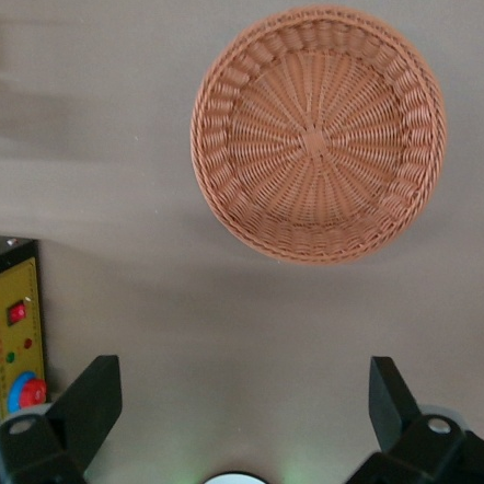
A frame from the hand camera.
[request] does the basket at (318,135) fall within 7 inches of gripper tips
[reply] nope
